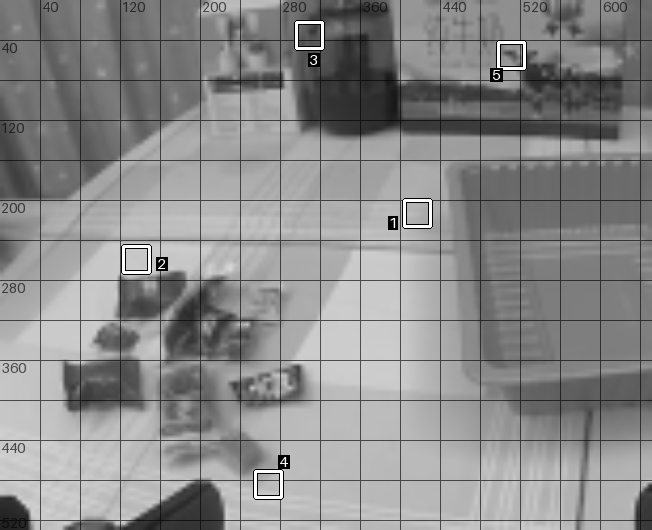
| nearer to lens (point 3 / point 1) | Point 1. |
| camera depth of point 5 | 27.8in. |
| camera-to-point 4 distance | 15.2in. |
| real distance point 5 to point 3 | 10.0in. |
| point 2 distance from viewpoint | 25.7in. |
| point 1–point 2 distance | 11.7in. |
